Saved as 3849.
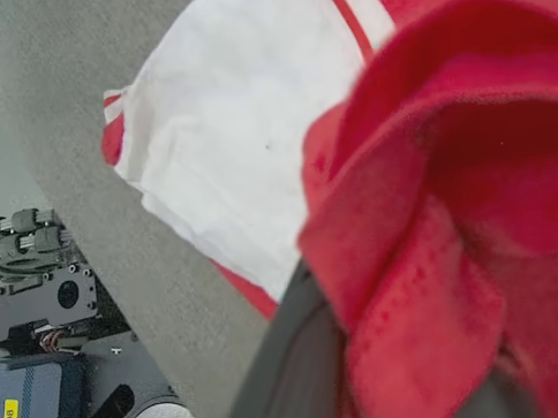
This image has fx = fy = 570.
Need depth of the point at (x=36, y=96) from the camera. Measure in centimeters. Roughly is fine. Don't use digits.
Thirty centimetres

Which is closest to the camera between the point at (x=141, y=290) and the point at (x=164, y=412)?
The point at (x=141, y=290)

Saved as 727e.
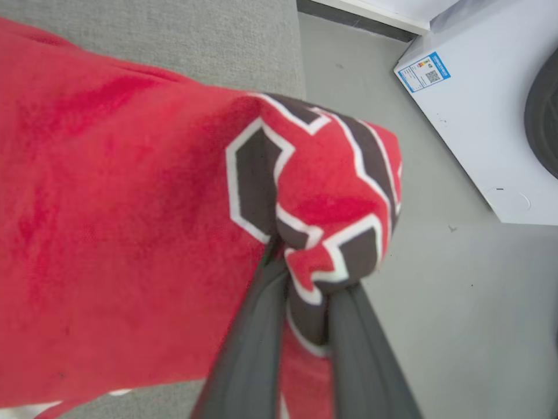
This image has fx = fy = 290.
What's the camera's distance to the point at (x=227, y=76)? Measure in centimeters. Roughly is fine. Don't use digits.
Seventeen centimetres

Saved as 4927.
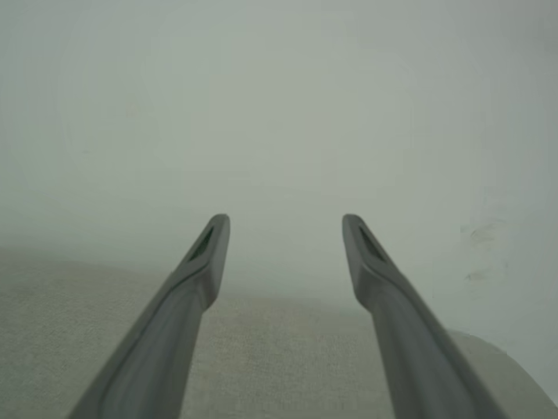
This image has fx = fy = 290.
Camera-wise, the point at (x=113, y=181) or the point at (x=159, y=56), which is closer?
The point at (x=159, y=56)

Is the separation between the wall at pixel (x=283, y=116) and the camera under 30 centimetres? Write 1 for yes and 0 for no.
0

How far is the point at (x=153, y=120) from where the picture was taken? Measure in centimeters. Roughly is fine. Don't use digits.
Fifty-seven centimetres

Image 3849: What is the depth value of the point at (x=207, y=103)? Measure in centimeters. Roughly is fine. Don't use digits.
Twenty-one centimetres

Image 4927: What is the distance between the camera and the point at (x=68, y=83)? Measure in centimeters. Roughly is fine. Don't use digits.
Fifty-eight centimetres

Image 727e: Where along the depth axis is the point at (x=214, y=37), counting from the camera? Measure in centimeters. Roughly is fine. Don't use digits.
Seventeen centimetres

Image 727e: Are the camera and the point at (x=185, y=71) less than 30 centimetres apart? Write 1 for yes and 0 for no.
1

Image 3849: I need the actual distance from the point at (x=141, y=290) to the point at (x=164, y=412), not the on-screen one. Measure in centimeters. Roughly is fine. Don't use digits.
Thirty centimetres

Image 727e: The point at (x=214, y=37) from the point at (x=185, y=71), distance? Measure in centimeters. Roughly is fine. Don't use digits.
Three centimetres

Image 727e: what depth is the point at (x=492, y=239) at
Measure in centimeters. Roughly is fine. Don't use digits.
Seventy-five centimetres

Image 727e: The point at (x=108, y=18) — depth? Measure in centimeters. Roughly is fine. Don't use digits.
Fourteen centimetres

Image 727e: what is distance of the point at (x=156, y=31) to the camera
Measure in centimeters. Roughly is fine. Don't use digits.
Fifteen centimetres

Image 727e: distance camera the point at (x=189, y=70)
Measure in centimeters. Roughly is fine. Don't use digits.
Sixteen centimetres

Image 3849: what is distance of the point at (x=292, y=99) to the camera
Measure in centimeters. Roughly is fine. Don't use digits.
Nineteen centimetres

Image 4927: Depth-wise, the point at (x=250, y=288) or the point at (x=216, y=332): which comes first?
The point at (x=216, y=332)

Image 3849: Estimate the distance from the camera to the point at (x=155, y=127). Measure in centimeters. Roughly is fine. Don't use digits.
Twenty-three centimetres

